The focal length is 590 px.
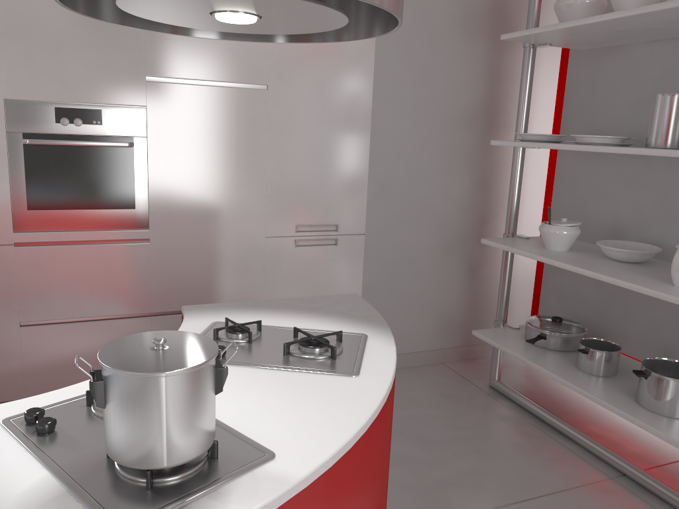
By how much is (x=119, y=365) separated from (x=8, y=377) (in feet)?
7.71

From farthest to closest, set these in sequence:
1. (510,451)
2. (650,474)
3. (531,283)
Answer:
(531,283) > (510,451) > (650,474)

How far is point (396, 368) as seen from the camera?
3687 millimetres

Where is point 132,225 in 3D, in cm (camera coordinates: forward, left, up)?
(291, 102, 14)

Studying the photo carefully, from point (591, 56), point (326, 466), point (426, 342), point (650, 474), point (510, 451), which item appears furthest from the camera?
point (426, 342)

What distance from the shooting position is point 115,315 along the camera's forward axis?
9.73 ft

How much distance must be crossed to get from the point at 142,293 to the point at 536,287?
2.55m

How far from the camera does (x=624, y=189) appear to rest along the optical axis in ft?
9.67

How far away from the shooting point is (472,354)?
390 centimetres

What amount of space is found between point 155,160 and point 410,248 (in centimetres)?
155

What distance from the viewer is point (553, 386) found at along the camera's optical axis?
353 cm

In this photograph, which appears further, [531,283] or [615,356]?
[531,283]

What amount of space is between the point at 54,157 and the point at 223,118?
0.81 metres

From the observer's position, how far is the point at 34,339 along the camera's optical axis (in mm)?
2839

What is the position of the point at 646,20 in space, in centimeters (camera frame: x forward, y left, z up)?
(229, -120, 91)

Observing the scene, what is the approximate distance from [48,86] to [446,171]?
7.12ft

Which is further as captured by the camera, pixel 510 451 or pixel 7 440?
pixel 510 451

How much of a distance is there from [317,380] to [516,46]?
2.92 metres

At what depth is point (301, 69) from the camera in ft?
10.1

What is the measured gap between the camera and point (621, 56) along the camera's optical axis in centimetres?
293

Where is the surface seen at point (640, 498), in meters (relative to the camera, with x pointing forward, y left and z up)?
(2.45, -1.26, -1.02)

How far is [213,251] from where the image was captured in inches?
122

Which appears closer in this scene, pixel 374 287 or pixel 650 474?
pixel 650 474
